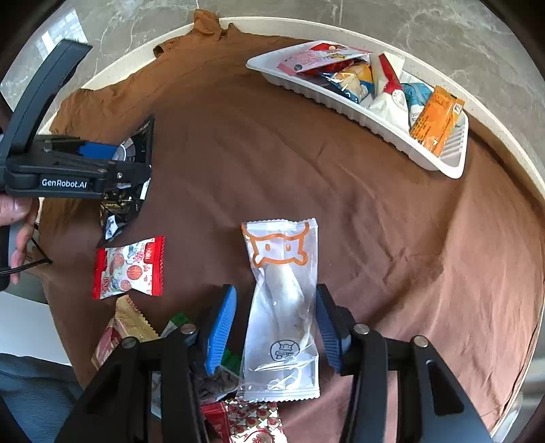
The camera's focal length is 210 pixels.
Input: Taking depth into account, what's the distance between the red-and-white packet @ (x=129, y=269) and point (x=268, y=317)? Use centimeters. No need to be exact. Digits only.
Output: 11
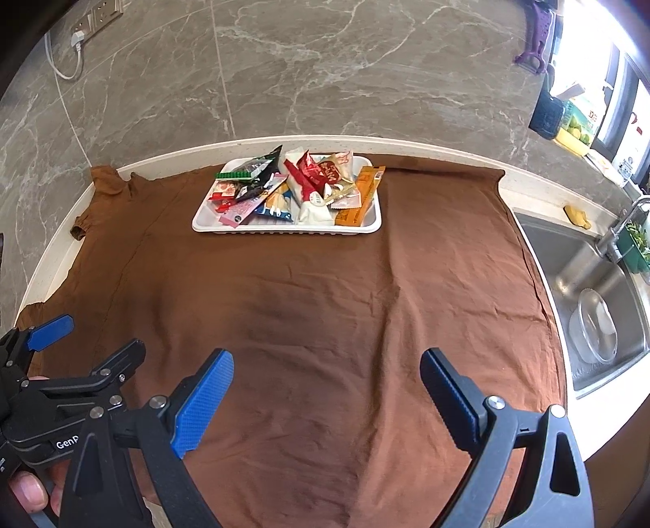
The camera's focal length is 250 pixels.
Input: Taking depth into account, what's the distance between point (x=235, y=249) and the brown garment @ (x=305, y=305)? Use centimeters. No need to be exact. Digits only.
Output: 13
